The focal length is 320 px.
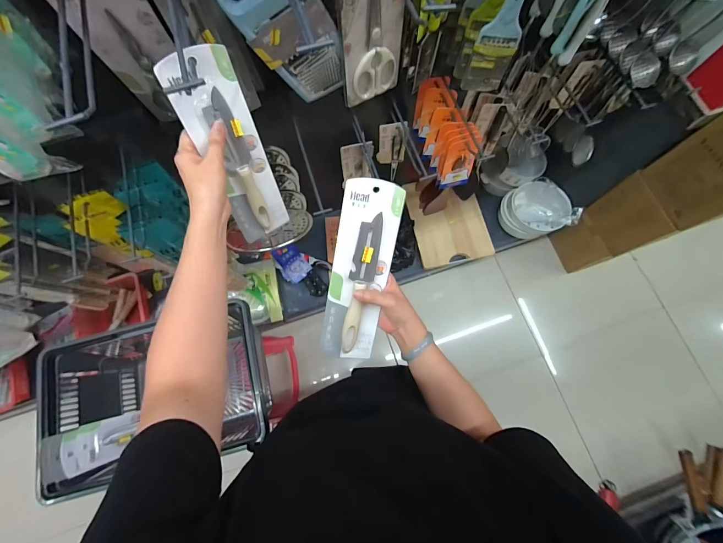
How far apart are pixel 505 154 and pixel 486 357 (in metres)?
1.24

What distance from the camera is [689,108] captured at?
865mm

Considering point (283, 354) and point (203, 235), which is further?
point (283, 354)

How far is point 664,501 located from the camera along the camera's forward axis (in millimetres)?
1140

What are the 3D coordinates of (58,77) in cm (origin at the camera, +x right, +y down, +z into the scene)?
(-48.7, -31.1, 51.0)

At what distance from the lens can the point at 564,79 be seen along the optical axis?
0.85m

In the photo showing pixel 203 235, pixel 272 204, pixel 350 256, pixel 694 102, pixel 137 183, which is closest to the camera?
pixel 203 235

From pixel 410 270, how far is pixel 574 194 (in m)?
0.75

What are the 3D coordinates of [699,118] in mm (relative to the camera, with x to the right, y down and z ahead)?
(897, -405, 840)

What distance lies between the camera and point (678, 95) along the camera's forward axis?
89.9 centimetres

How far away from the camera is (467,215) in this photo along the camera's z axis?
1.46 metres

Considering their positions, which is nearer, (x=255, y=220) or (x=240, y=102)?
(x=240, y=102)

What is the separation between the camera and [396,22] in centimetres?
55.6

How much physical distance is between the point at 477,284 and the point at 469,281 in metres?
0.04

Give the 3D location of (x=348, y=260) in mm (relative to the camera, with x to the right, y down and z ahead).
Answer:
(-19, -16, 462)

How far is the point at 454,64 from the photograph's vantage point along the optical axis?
2.232 ft

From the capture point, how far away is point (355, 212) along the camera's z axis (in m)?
0.45

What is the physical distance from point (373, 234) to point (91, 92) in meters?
0.38

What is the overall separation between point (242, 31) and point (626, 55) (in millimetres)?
826

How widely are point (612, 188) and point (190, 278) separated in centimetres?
150.5

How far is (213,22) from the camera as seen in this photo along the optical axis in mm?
512

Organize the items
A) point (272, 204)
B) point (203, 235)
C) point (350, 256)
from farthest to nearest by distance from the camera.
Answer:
1. point (272, 204)
2. point (350, 256)
3. point (203, 235)

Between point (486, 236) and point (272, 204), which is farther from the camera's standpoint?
point (486, 236)
